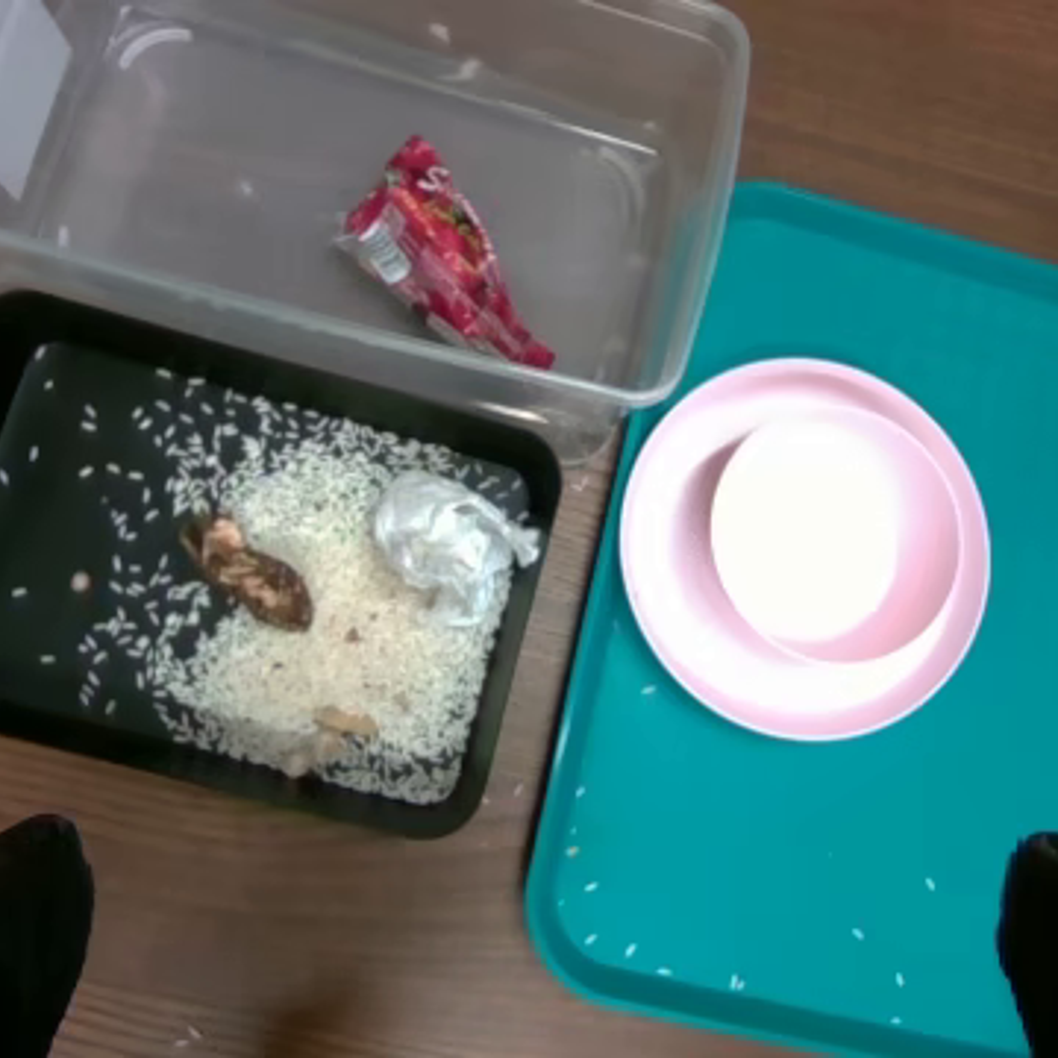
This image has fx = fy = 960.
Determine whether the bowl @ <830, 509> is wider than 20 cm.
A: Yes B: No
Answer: B: No
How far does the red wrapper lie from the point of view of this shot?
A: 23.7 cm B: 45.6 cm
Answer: B: 45.6 cm
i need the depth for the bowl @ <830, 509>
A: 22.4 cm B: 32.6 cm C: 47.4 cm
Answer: C: 47.4 cm
